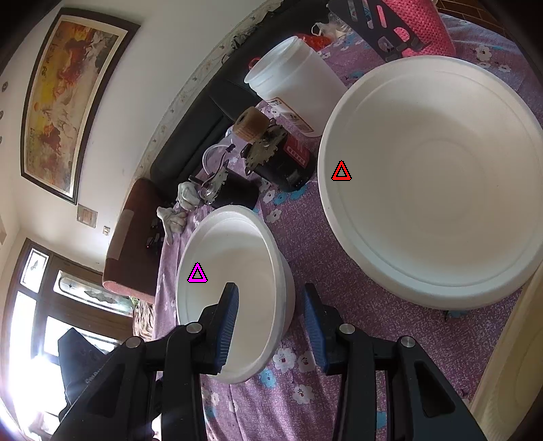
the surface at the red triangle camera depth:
12.3cm.
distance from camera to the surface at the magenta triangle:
21.7cm.
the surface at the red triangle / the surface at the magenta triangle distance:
17.6cm.
